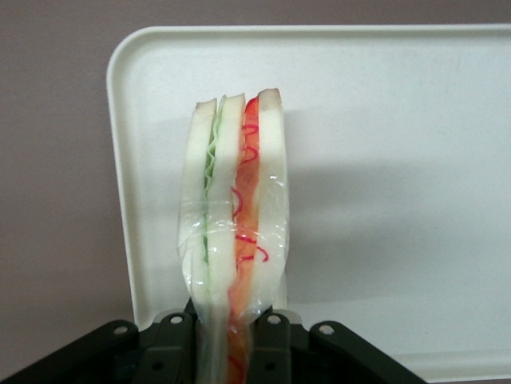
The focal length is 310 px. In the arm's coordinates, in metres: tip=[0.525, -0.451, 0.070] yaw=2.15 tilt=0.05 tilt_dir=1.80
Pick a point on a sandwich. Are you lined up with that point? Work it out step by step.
Sandwich: pixel (234, 216)
Where the gripper would land: (234, 295)
Error right in the picture ≈ 0.001 m
Error up in the picture ≈ 0.052 m
Picture right, in the arm's axes = (cos(yaw), sin(yaw)) = (cos(2.15), sin(2.15)) = (-0.547, 0.837)
Picture up, in the arm's axes = (-sin(yaw), cos(yaw)) = (-0.837, -0.547)
Move = error right × picture right + error up × picture up = 0.001 × (-0.547, 0.837) + 0.052 × (-0.837, -0.547) = (-0.044, -0.028) m
Goal = tip + move = (0.525, -0.451) + (-0.044, -0.028) = (0.481, -0.479) m
Distance to move = √((-0.044)² + (-0.028)²) = 0.052 m
Lined up (within 0.02 m)? 0.052 ≥ 0.02, so no
